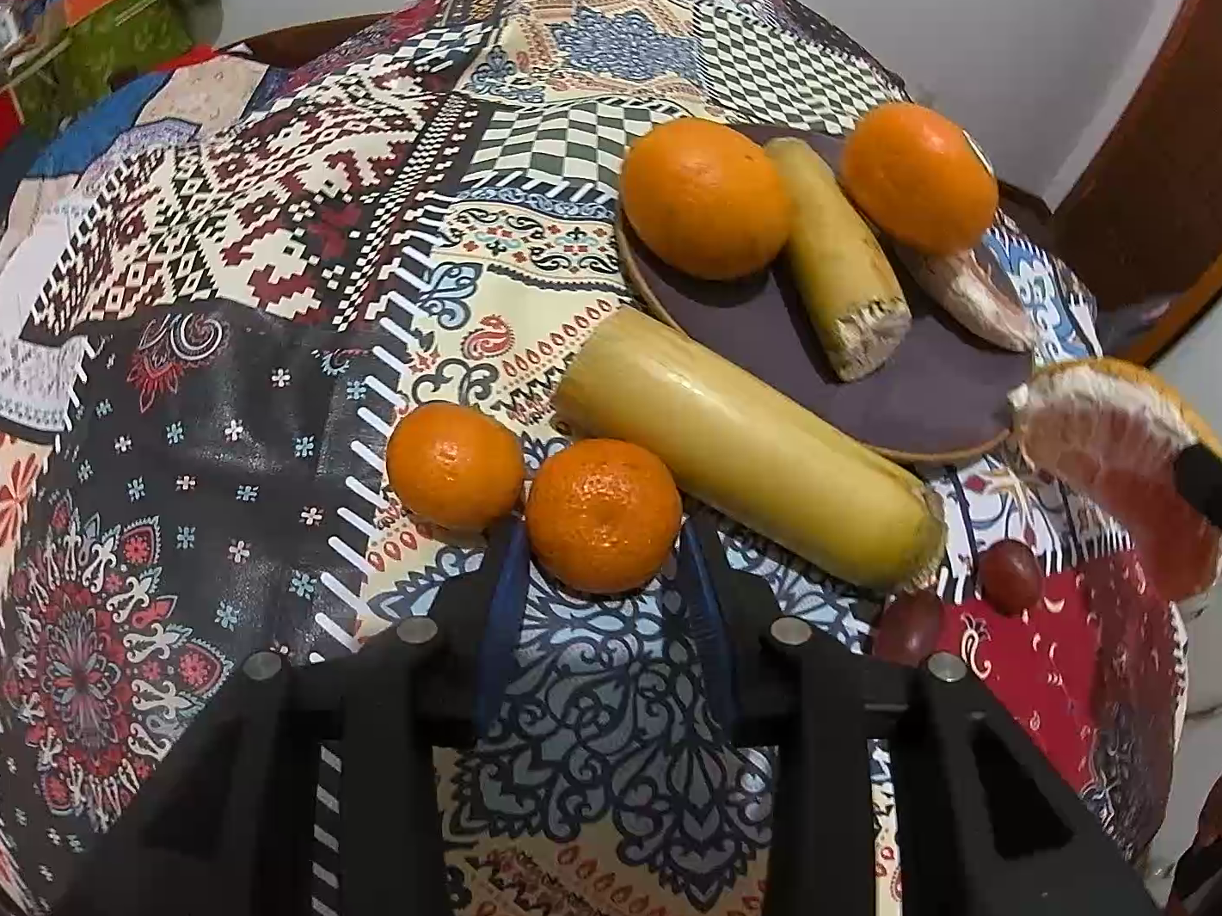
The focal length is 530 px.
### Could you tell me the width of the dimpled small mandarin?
Roughly 3.5 cm.

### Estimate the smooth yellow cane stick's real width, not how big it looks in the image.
Probably around 3.4 cm.

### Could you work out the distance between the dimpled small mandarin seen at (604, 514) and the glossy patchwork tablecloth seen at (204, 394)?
I get 11.9 cm.

